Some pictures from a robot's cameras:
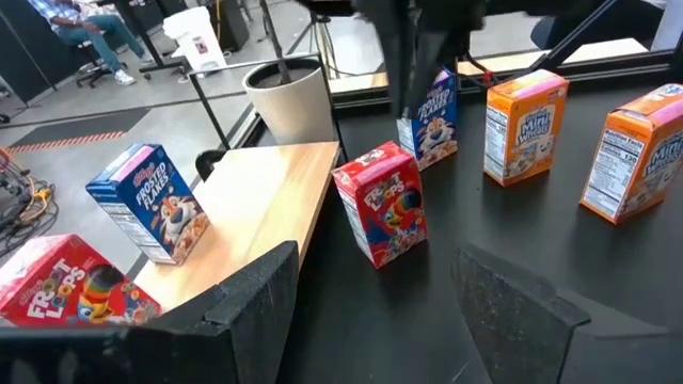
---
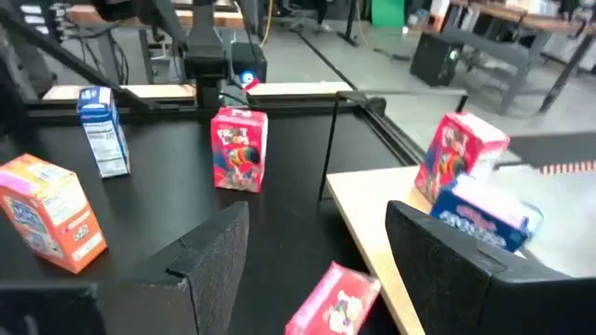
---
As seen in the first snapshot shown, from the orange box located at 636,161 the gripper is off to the left.
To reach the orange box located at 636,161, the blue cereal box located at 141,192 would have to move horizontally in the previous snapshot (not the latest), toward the right.
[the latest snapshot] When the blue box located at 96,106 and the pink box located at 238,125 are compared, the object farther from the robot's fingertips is the blue box.
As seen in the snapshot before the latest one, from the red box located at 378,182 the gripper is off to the left.
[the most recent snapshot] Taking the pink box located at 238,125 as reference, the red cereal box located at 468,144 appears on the right side in the photo.
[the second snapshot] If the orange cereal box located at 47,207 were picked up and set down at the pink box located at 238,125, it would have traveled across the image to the right.
